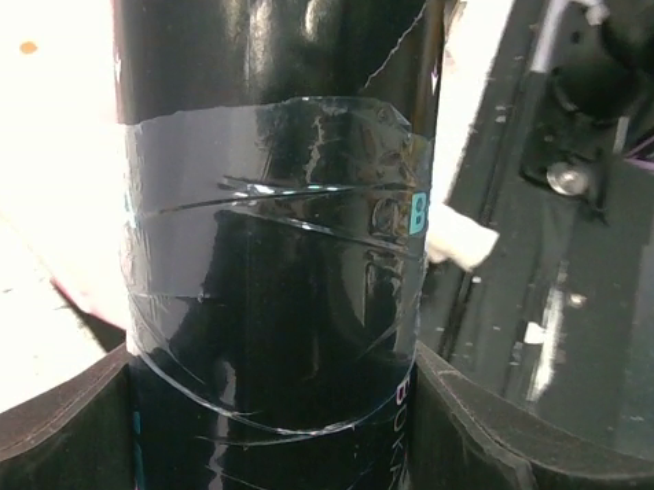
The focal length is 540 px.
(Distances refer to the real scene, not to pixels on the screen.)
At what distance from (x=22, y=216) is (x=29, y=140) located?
4.9 cm

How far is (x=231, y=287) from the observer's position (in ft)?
0.31

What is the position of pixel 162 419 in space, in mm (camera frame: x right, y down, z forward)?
(-33, 35, 105)

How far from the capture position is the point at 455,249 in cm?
34.8

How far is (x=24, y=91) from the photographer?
33.8 centimetres

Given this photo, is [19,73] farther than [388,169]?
Yes

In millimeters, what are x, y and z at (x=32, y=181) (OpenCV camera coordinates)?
(-180, -39, 321)

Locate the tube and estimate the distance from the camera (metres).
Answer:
(271, 265), 0.094 metres

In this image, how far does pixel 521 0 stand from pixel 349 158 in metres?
0.49

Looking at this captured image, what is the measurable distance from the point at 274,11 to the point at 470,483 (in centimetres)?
8.3

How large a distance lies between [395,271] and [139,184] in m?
0.05

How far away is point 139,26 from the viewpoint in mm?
97

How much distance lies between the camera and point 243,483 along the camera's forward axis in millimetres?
100

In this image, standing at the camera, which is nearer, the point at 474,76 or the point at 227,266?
the point at 227,266

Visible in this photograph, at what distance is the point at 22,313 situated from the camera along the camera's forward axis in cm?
31.5

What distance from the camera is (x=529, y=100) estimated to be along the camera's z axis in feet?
1.52

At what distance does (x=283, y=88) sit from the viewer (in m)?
0.09

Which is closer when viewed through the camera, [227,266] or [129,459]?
[227,266]
